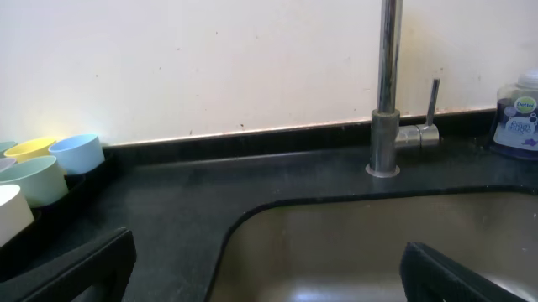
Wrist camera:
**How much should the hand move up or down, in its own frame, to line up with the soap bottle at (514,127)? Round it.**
7 centimetres down

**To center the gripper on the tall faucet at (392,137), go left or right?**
right

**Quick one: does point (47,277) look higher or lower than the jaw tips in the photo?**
lower

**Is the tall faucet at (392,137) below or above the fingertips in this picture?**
above

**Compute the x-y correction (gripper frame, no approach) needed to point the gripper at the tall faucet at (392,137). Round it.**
16 centimetres to the right; 8 centimetres down

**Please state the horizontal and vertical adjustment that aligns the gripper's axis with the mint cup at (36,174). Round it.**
33 centimetres to the left; 13 centimetres down

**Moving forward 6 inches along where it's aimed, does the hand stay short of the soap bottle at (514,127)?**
yes

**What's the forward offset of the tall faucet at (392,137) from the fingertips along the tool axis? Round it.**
26 centimetres

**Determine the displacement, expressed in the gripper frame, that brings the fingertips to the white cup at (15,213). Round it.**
31 centimetres to the left; 15 centimetres down; 18 centimetres forward

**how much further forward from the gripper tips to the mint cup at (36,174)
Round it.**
24 centimetres

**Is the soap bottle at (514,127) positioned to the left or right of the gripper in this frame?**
right

